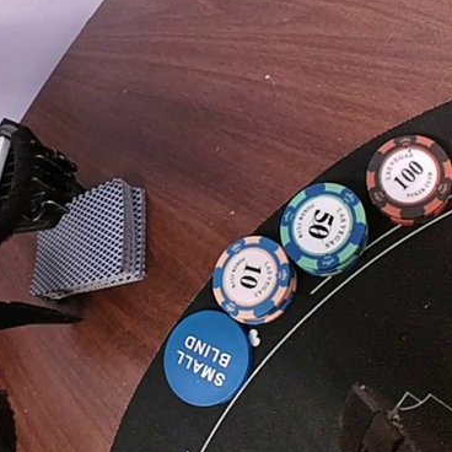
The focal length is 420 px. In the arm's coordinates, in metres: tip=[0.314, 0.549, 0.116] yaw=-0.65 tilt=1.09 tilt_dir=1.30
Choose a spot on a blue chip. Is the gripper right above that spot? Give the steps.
Blue chip: at (208, 359)
Going straight down, the gripper lands at: (306, 415)
Gap right in the picture ≈ -0.045 m
Gap up in the picture ≈ 0.033 m
Picture right, in the arm's axes = (cos(yaw), sin(yaw)) = (cos(-0.65), sin(-0.65)) = (0.796, -0.605)
Picture up, in the arm's axes = (-sin(yaw), cos(yaw)) = (0.605, 0.796)
Move = gap right × picture right + gap up × picture up = -0.045 × (0.796, -0.605) + 0.033 × (0.605, 0.796) = (-0.016, 0.053) m
Goal = tip + move = (0.314, 0.549) + (-0.016, 0.053) = (0.298, 0.602) m
Distance to move = √((-0.016)² + 0.053²) = 0.055 m
Lined up (within 0.02 m)? 0.055 ≥ 0.02, so no
